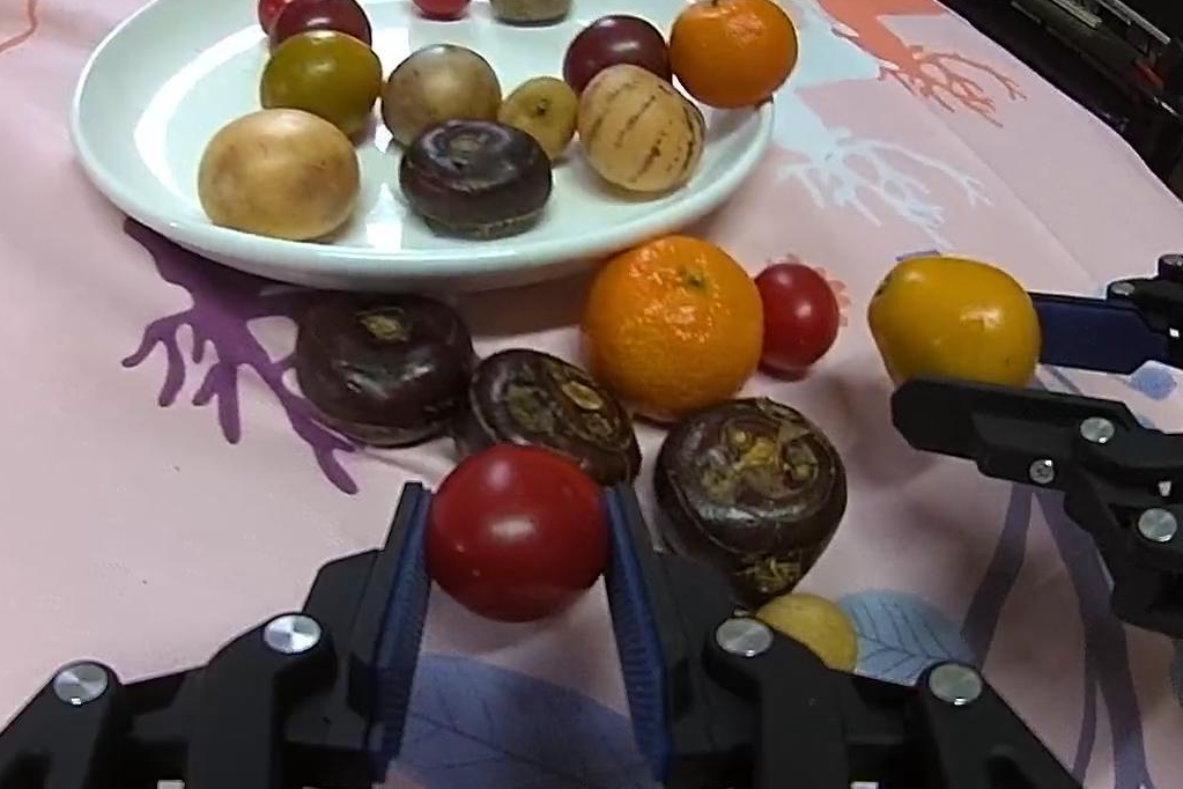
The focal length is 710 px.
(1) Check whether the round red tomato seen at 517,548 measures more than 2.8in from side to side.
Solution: No
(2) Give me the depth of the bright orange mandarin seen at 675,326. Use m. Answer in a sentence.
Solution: The camera sees the bright orange mandarin seen at 675,326 at a depth of 0.158m.
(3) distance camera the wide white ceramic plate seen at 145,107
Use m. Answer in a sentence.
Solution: The distance from the camera to the wide white ceramic plate seen at 145,107 is 0.234m.
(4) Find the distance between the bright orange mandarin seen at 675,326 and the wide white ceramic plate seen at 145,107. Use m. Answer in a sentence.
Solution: The vector from the bright orange mandarin seen at 675,326 to the wide white ceramic plate seen at 145,107 has a length of 0.208m.
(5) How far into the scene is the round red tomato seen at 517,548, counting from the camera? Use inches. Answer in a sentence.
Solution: Looking through the camera, the round red tomato seen at 517,548 is about 4.0in away.
